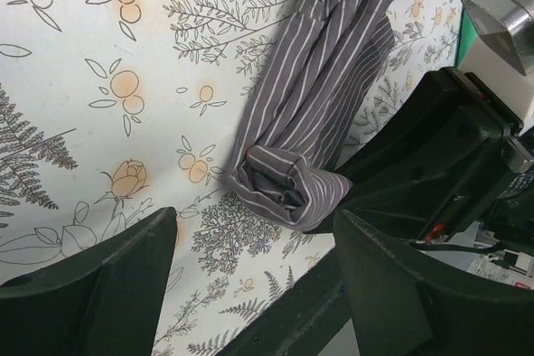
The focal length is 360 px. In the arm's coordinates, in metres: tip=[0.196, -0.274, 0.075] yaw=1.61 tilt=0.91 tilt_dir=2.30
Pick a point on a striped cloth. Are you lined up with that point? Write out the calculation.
Striped cloth: pixel (335, 40)
Spot straight below the gripper: (180, 181)
Gap right in the picture ~ 0.101 m
Gap up in the picture ~ 0.071 m
Picture right, in the arm's axes = (cos(yaw), sin(yaw)) = (cos(1.61), sin(1.61)) = (-0.039, 0.999)
Picture up, in the arm's axes = (-sin(yaw), cos(yaw)) = (-0.999, -0.039)
Move = gap right * picture right + gap up * picture up = 0.101 * (-0.039, 0.999) + 0.071 * (-0.999, -0.039) = (-0.075, 0.098) m
Goal = tip + move = (0.196, -0.274) + (-0.075, 0.098) = (0.121, -0.176) m
Distance to move = sqrt((-0.075)**2 + 0.098**2) = 0.123 m
Lined up (within 0.02 m)? 0.123 >= 0.02, so no
